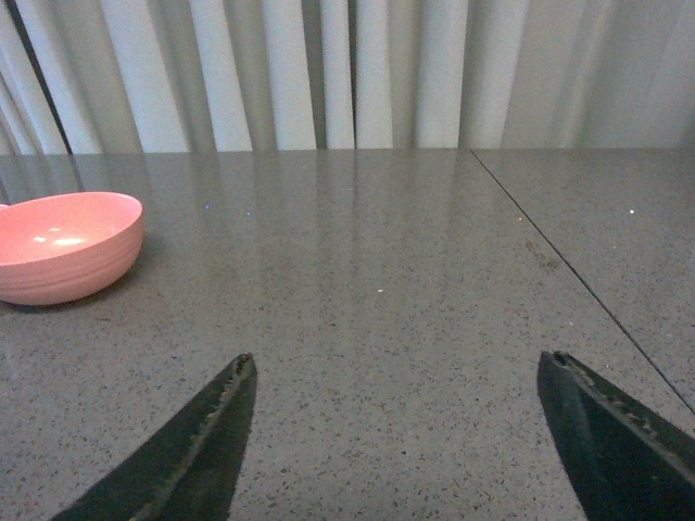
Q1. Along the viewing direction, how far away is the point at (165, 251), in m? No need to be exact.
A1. 0.42 meters

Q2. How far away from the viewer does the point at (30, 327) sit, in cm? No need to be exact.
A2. 31 centimeters

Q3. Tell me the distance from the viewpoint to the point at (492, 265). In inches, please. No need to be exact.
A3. 15 inches

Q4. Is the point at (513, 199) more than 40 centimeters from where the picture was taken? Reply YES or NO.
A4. YES

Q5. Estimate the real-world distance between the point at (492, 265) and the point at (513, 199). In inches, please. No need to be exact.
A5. 7 inches

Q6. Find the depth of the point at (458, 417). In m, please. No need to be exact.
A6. 0.24 meters

